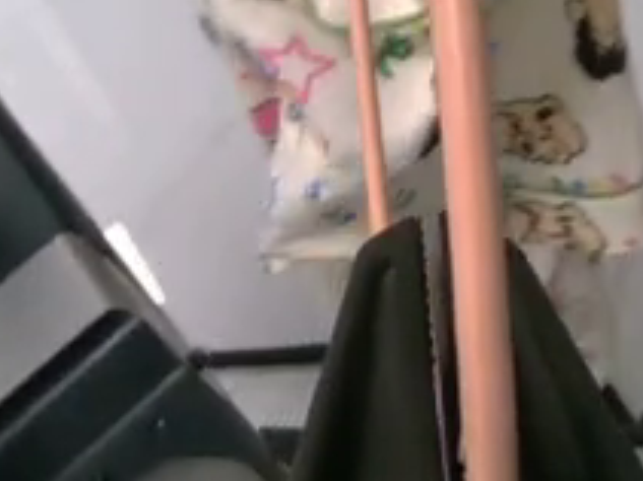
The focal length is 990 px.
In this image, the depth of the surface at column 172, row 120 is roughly 148 cm.
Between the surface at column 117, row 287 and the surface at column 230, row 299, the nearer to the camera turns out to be the surface at column 117, row 287.
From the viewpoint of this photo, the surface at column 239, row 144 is 143 cm away.
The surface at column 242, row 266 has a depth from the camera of 132 cm.
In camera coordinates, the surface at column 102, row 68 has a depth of 157 cm.
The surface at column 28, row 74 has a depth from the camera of 161 cm.
